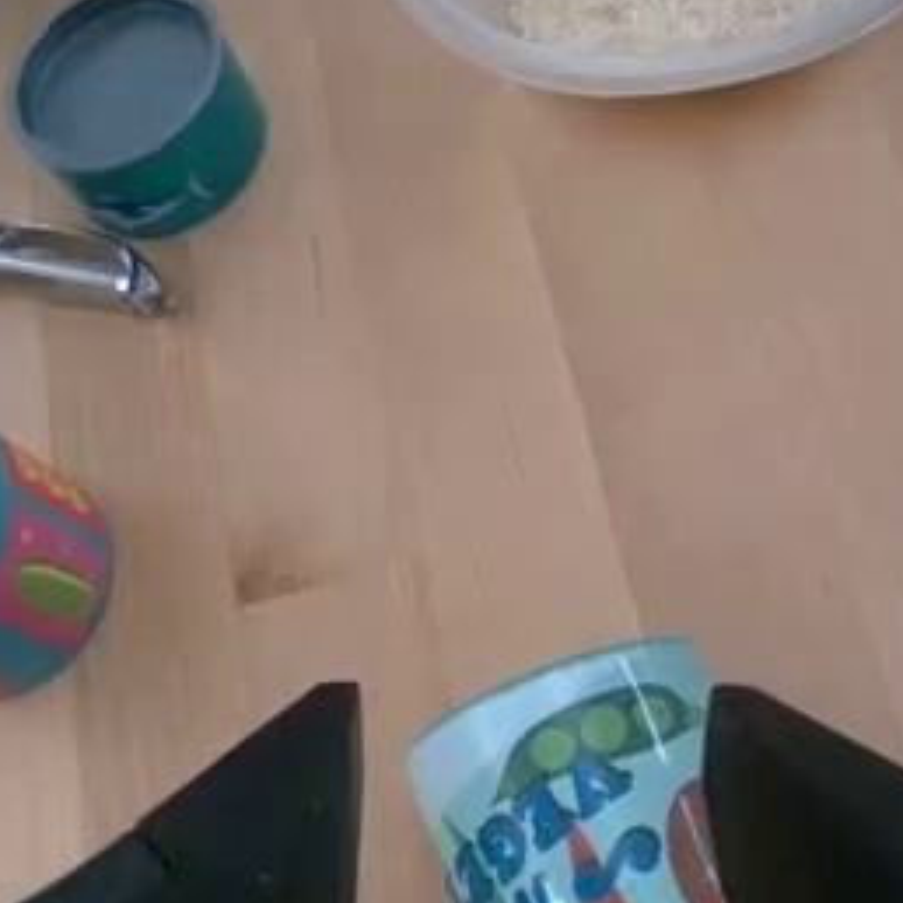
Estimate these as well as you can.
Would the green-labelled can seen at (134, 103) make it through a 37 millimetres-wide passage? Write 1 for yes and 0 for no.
0

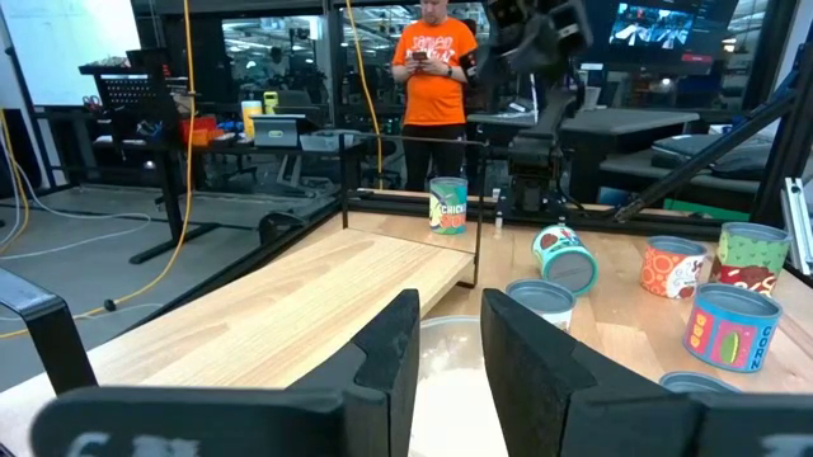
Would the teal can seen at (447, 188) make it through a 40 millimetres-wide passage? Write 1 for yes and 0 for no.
0

